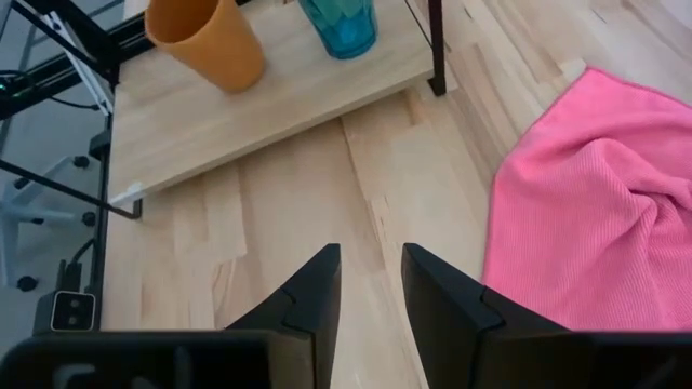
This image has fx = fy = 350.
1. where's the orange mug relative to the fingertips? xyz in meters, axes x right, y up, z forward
(-0.130, 0.162, 0.229)
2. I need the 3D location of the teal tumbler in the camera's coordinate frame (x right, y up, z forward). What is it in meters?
(-0.001, 0.174, 0.336)
